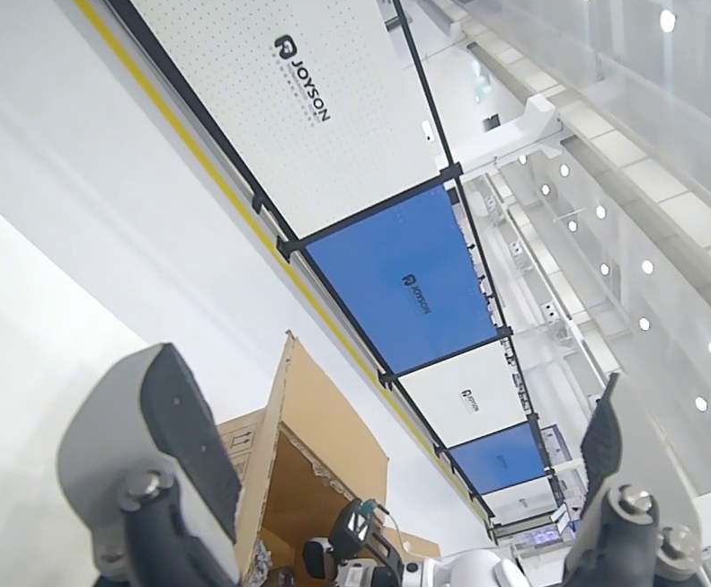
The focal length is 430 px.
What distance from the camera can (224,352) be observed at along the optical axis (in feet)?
5.852

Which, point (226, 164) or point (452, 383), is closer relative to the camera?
point (226, 164)

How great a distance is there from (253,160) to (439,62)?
756.1 cm

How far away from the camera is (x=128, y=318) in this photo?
139.9 cm

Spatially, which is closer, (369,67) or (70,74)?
(70,74)

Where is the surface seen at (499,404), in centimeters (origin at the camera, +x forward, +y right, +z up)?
(392.6, 138.2, -106.1)

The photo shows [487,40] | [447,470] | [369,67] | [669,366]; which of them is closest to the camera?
[369,67]

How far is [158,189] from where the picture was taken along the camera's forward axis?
1855 mm

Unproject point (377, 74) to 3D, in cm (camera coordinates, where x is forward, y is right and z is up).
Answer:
(219.9, 11.1, 104.4)

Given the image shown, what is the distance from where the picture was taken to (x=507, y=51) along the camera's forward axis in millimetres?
8204

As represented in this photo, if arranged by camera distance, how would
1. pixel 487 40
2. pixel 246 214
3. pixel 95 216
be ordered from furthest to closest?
pixel 487 40 → pixel 246 214 → pixel 95 216

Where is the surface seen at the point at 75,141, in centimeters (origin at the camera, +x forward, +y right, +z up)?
(152.6, -91.6, 49.2)

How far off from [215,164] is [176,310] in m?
1.060

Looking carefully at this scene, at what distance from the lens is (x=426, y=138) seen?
94.40 inches

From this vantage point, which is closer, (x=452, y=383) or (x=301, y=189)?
(x=301, y=189)

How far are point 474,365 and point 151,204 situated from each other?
8.921 feet

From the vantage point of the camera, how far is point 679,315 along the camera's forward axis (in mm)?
5578

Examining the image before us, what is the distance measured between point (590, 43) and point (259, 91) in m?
6.605

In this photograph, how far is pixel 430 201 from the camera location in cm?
262.7

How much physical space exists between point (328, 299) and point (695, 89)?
17.273 ft

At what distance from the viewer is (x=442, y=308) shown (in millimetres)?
3167

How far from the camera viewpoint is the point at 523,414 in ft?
13.241

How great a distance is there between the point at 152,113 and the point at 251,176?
58.0 cm
